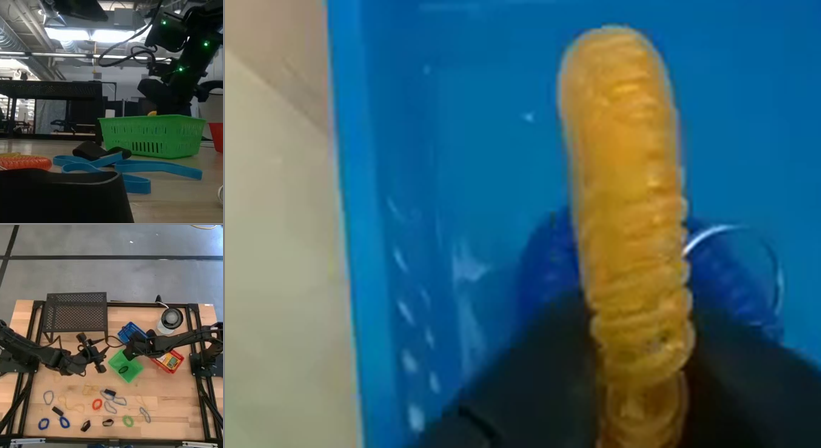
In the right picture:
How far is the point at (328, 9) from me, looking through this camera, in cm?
12.0 centimeters
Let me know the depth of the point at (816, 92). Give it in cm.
19.1 centimeters
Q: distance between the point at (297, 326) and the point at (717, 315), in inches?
3.6 inches
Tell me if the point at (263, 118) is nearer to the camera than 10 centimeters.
No
